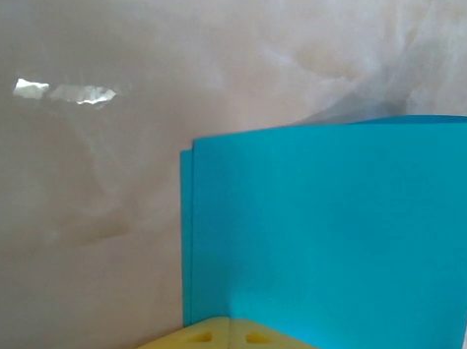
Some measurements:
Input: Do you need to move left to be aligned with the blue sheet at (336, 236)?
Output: No.
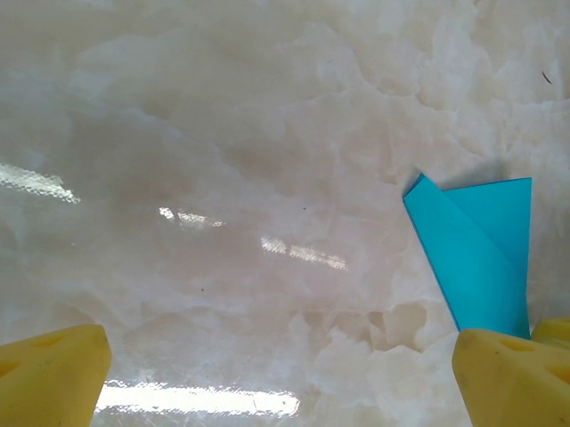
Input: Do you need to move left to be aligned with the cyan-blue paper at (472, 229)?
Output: No.
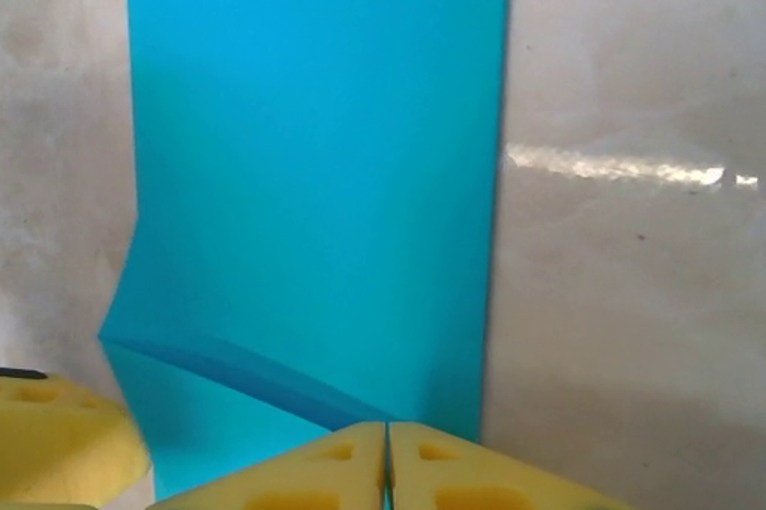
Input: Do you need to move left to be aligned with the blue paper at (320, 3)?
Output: Yes.
